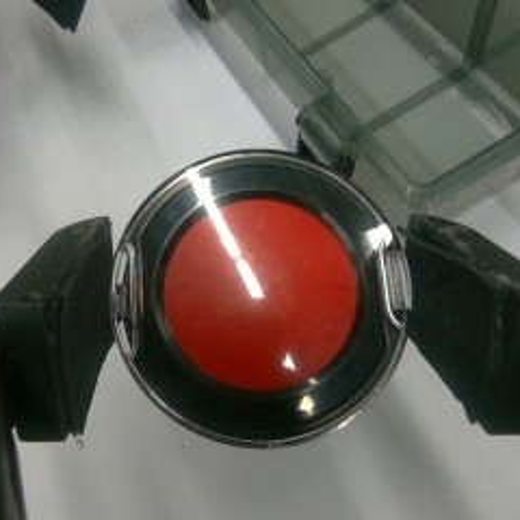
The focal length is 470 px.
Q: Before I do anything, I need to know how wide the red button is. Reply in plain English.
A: The breadth of the red button is about 3.5 centimetres.
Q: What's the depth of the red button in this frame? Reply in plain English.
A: The red button appears at a camera distance of 8.5 centimetres.
